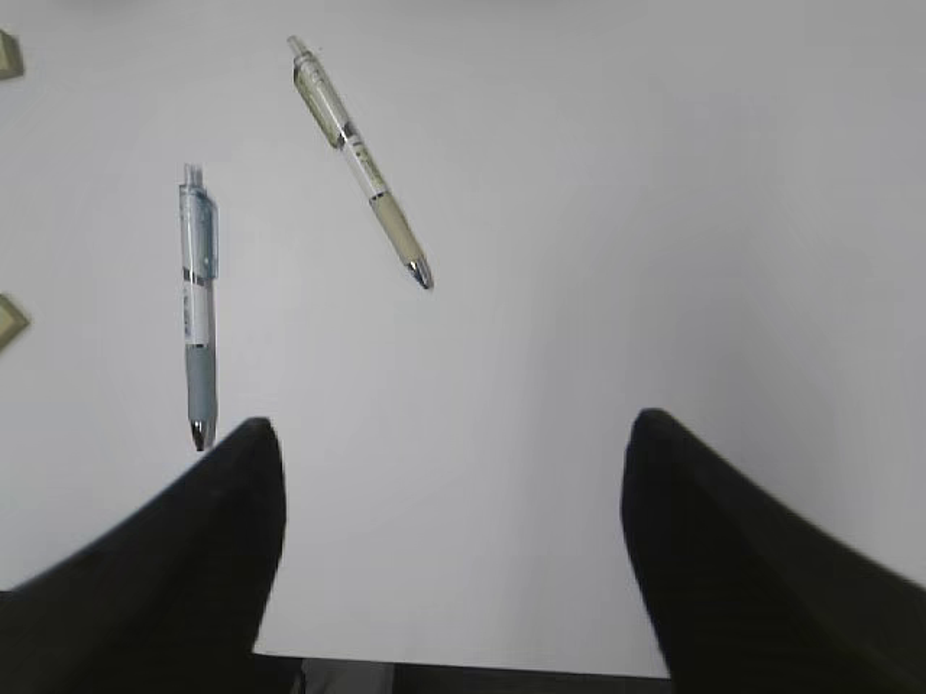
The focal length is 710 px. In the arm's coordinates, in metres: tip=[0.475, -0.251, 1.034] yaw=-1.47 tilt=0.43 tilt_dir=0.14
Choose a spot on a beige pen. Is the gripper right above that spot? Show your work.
Beige pen: pixel (310, 78)
Where the gripper would land: (459, 371)
Offset right in the picture: about -0.074 m
Offset up in the picture: about 0.150 m
Picture right, in the arm's axes = (cos(yaw), sin(yaw)) = (cos(-1.47), sin(-1.47)) = (0.101, -0.995)
Picture up, in the arm's axes = (-sin(yaw), cos(yaw)) = (0.995, 0.101)
Move = offset right * picture right + offset up * picture up = -0.074 * (0.101, -0.995) + 0.150 * (0.995, 0.101) = (0.142, 0.089) m
Target = tip + move = (0.475, -0.251) + (0.142, 0.089) = (0.617, -0.162) m
Length of the move = sqrt(0.142^2 + 0.089^2) = 0.168 m
Lined up (within 0.02 m)? 0.168 >= 0.02, so no
